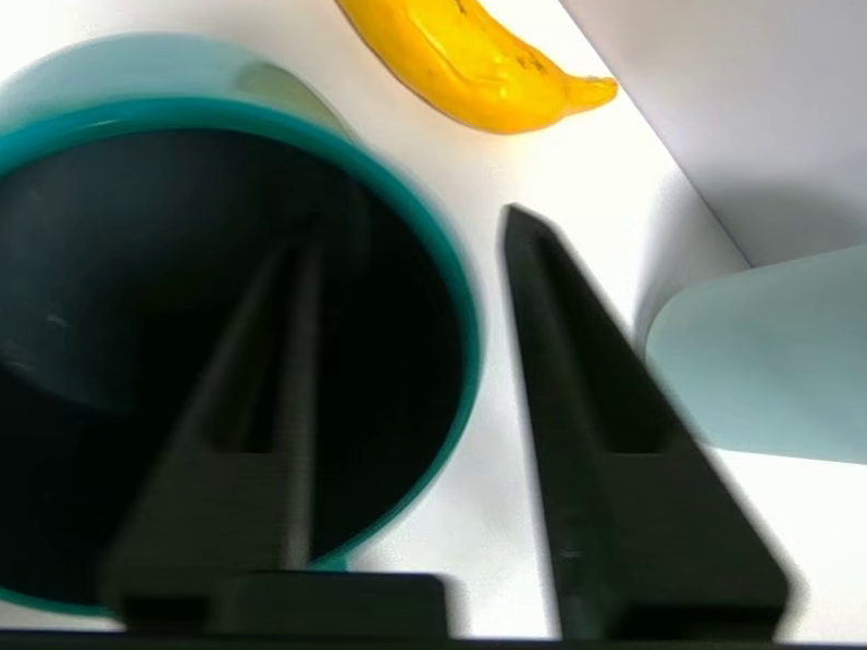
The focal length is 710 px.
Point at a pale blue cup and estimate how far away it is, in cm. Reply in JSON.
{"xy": [843, 358], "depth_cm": 20.8}
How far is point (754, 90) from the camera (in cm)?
27.6
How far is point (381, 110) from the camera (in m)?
0.296
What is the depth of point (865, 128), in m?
0.253
